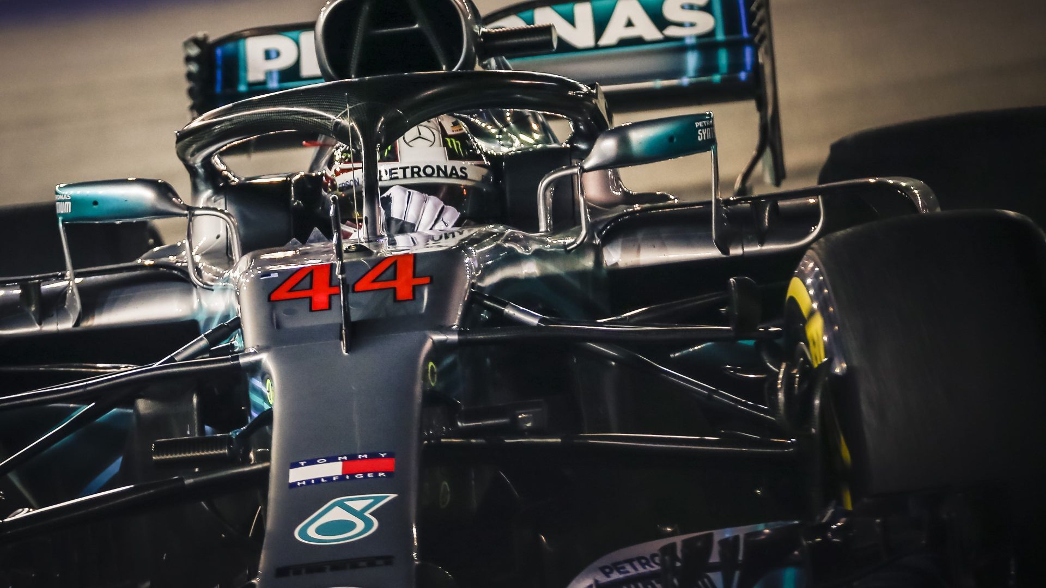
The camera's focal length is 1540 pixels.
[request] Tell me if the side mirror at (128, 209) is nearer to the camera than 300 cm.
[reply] Yes
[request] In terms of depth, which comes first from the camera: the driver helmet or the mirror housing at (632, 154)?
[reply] The mirror housing
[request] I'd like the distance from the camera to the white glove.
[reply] 257 cm
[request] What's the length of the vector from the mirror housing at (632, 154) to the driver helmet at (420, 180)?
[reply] 60 cm
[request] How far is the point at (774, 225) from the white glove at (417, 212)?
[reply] 68 cm
